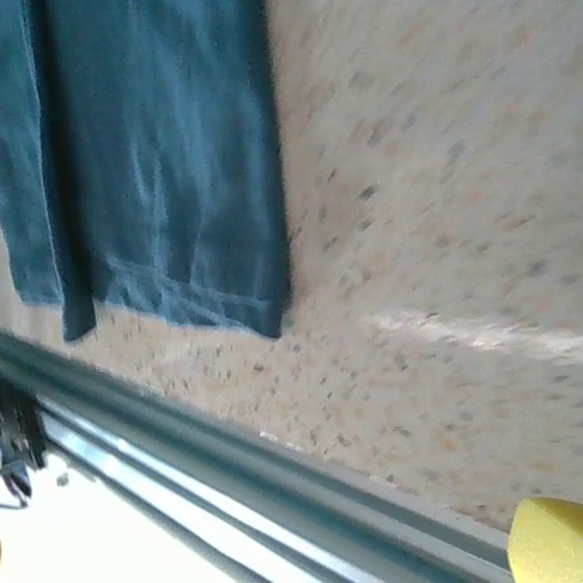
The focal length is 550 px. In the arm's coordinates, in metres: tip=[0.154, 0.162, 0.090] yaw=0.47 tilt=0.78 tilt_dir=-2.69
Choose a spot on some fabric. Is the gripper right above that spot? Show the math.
Fabric: pixel (118, 93)
Where the gripper would land: (471, 353)
Gap right in the picture: about -0.148 m
Gap up in the picture: about 0.060 m
Picture right, in the arm's axes = (cos(yaw), sin(yaw)) = (cos(0.47), sin(0.47)) = (0.892, 0.453)
Picture up, in the arm's axes = (-sin(yaw), cos(yaw)) = (-0.453, 0.892)
Move = gap right * picture right + gap up * picture up = -0.148 * (0.892, 0.453) + 0.060 * (-0.453, 0.892) = (-0.159, -0.014) m
Target = tip + move = (0.154, 0.162) + (-0.159, -0.014) = (-0.005, 0.148) m
Length of the move = sqrt((-0.159)^2 + (-0.014)^2) = 0.160 m
Lined up (within 0.02 m)? 0.160 >= 0.02, so no
